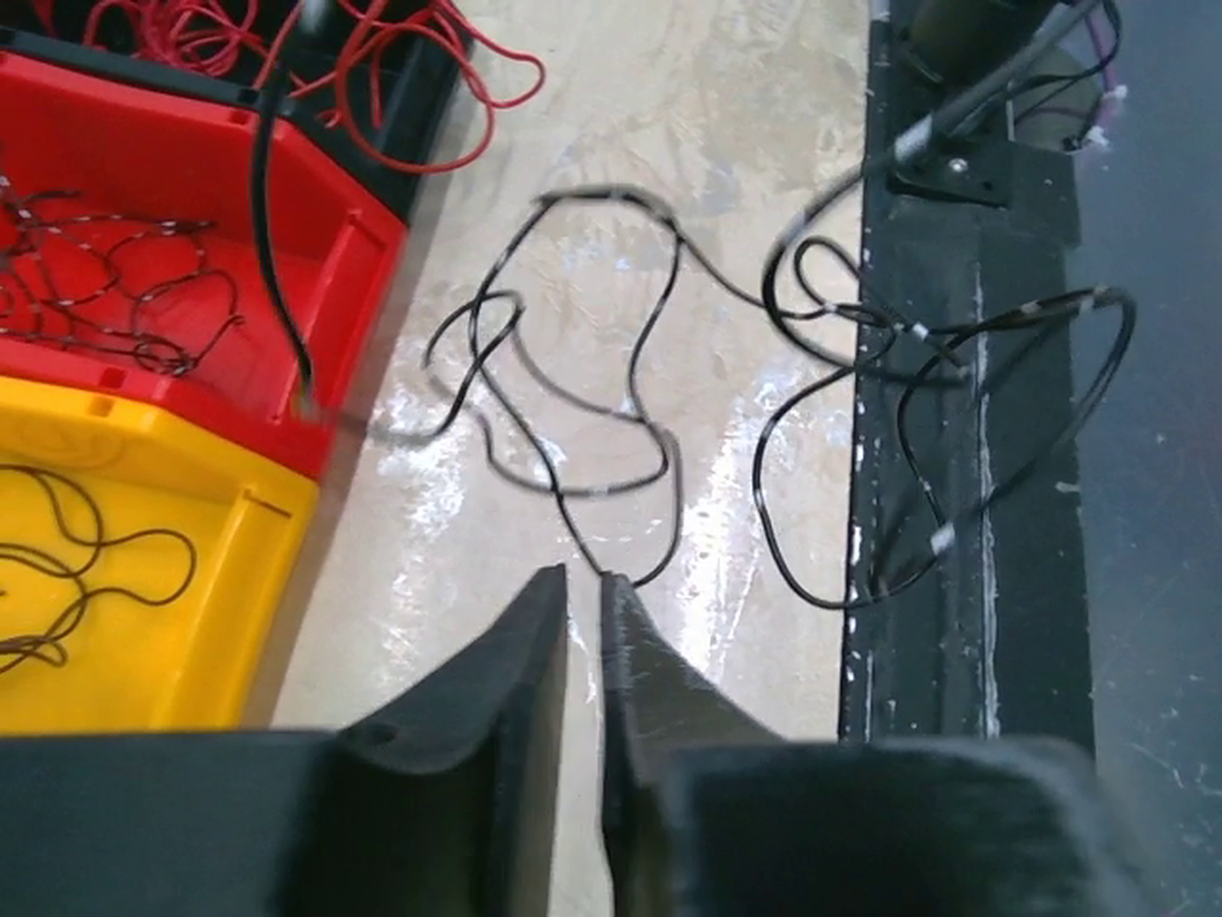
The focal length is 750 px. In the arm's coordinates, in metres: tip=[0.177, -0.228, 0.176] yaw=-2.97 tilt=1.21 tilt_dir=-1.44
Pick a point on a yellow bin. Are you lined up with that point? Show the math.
Yellow bin: at (77, 556)
Where the gripper would land if it went straight down: (557, 671)
Offset right in the image ≈ -0.187 m
Offset up in the image ≈ 0.040 m
Image right, in the arm's axes = (cos(yaw), sin(yaw)) = (cos(-2.97), sin(-2.97)) = (-0.985, -0.171)
Image up, in the arm's axes = (-sin(yaw), cos(yaw)) = (0.171, -0.985)
Move = offset right × image right + offset up × image up = -0.187 × (-0.985, -0.171) + 0.040 × (0.171, -0.985) = (0.191, -0.007) m
Target = tip + move = (0.177, -0.228) + (0.191, -0.007) = (0.368, -0.235) m
Distance to move = √(0.191² + (-0.007)²) = 0.191 m
Lined up (within 0.02 m)? 0.191 ≥ 0.02, so no
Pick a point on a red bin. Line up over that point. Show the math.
Red bin: at (113, 306)
Where the gripper would land if it went straight down: (557, 671)
Offset right in the image ≈ -0.198 m
Offset up in the image ≈ 0.151 m
Image right, in the arm's axes = (cos(yaw), sin(yaw)) = (cos(-2.97), sin(-2.97)) = (-0.985, -0.171)
Image up, in the arm's axes = (-sin(yaw), cos(yaw)) = (0.171, -0.985)
Move = offset right × image right + offset up × image up = -0.198 × (-0.985, -0.171) + 0.151 × (0.171, -0.985) = (0.221, -0.115) m
Target = tip + move = (0.177, -0.228) + (0.221, -0.115) = (0.398, -0.343) m
Distance to move = √(0.221² + (-0.115)²) = 0.249 m
Lined up already (within 0.02 m)? 0.249 ≥ 0.02, so no
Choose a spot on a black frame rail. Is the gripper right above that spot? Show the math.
Black frame rail: at (963, 631)
Where the gripper would land if it went straight down: (557, 671)
Offset right in the image ≈ 0.177 m
Offset up in the image ≈ 0.018 m
Image right, in the arm's axes = (cos(yaw), sin(yaw)) = (cos(-2.97), sin(-2.97)) = (-0.985, -0.171)
Image up, in the arm's axes = (-sin(yaw), cos(yaw)) = (0.171, -0.985)
Move = offset right × image right + offset up × image up = 0.177 × (-0.985, -0.171) + 0.018 × (0.171, -0.985) = (-0.171, -0.048) m
Target = tip + move = (0.177, -0.228) + (-0.171, -0.048) = (0.006, -0.276) m
Distance to move = √((-0.171)² + (-0.048)²) = 0.178 m
Lined up (within 0.02 m)? 0.178 ≥ 0.02, so no
